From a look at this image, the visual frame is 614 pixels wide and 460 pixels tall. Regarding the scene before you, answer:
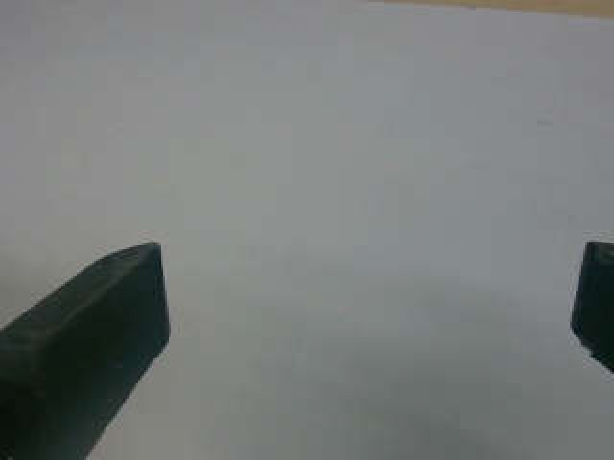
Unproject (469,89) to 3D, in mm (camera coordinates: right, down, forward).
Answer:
(101, -88, 253)

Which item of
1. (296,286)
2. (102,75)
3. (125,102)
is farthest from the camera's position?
(102,75)

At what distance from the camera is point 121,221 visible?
0.23 metres

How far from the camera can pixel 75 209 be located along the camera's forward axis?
0.800 ft

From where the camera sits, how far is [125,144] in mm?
275

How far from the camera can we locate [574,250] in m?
0.17

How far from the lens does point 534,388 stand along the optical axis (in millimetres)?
145

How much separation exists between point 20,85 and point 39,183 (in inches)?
5.45

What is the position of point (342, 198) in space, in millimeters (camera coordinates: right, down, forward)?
(19, -16, 216)

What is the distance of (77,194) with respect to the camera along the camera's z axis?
0.25 m

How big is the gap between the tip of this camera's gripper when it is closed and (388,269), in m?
0.08

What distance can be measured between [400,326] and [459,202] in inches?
2.87

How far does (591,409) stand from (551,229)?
7.9 centimetres

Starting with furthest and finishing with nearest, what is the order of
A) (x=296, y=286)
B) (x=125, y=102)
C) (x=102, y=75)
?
(x=102, y=75) > (x=125, y=102) > (x=296, y=286)

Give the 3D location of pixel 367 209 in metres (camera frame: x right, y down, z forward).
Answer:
(0.031, -0.010, 0.208)

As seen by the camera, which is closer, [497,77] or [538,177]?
[538,177]

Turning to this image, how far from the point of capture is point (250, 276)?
196mm

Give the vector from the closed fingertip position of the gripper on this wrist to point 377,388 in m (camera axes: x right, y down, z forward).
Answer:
(0.011, 0.053, 0.043)

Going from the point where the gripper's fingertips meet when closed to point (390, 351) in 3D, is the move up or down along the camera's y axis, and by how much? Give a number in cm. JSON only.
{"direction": "down", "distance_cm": 4.2}

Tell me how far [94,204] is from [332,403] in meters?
0.18

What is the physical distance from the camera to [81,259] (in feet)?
0.72

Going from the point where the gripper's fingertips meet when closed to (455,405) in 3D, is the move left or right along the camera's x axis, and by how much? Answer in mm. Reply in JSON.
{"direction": "right", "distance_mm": 39}

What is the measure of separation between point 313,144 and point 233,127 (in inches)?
2.26

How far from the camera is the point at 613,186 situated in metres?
0.19

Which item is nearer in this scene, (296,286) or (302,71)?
(296,286)

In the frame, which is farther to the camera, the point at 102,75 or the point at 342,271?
the point at 102,75

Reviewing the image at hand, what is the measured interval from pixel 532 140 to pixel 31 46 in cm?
42.6
